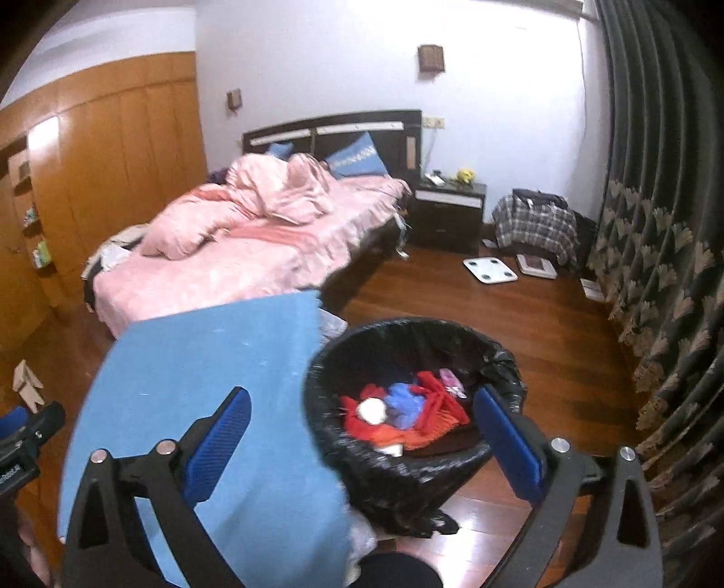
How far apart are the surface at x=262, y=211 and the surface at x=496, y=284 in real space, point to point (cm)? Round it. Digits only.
141

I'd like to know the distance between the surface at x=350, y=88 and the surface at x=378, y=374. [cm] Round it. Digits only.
237

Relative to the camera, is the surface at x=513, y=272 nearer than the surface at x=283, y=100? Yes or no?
Yes.

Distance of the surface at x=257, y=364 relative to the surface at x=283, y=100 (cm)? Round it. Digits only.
274

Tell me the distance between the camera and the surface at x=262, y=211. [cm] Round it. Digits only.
133

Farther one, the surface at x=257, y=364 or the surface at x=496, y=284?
surface at x=496, y=284

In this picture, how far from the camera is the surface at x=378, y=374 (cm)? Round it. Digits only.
54

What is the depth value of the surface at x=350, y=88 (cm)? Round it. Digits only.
182

